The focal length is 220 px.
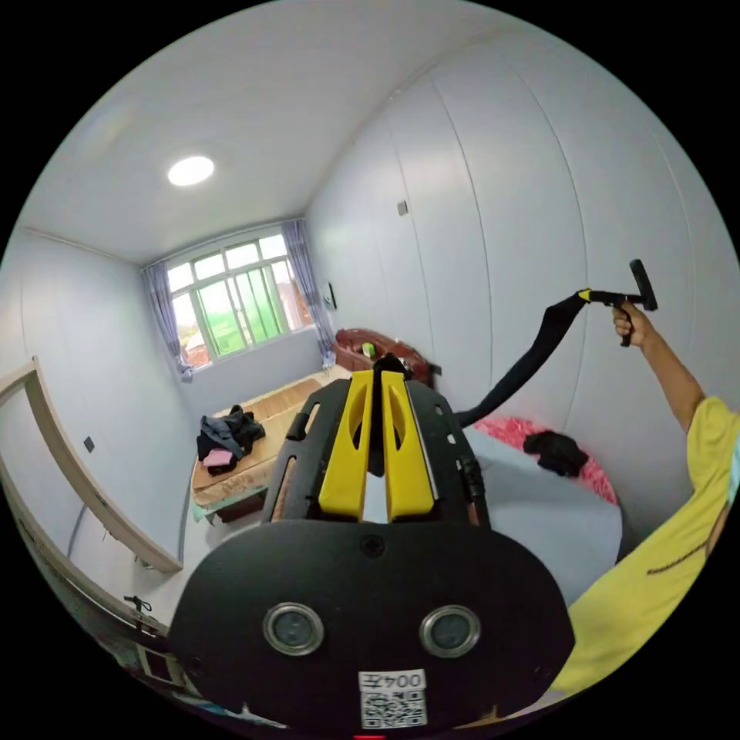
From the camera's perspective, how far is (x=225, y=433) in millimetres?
2091

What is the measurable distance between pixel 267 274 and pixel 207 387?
8.182 feet

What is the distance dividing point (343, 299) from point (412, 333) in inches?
64.68

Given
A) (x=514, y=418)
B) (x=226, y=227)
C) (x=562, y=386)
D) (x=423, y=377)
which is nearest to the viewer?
(x=562, y=386)

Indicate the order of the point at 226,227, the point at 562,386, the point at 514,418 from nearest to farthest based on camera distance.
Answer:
the point at 562,386, the point at 514,418, the point at 226,227

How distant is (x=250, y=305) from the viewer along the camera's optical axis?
148.94 inches

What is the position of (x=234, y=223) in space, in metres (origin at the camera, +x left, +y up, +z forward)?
(2.486, 2.722, 2.836)

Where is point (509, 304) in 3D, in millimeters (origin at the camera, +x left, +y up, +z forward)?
(-838, 444, 1156)

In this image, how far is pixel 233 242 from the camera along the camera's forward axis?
3221mm

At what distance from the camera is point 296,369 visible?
4216 millimetres

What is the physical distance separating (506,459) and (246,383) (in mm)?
4227

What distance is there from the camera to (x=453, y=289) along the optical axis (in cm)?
150.4

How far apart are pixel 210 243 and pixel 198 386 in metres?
2.749

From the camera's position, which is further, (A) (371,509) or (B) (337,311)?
(B) (337,311)

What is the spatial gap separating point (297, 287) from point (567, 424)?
471.2cm

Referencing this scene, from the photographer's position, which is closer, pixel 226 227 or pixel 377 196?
pixel 377 196

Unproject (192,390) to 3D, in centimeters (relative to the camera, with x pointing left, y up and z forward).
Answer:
(342.7, -26.0, 326.1)

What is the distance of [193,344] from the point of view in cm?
335.3

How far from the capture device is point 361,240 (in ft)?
7.409

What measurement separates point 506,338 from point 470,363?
1.383 ft

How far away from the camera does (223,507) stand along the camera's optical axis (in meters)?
1.763

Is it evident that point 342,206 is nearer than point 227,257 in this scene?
Yes

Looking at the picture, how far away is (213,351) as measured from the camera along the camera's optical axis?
357.0 cm
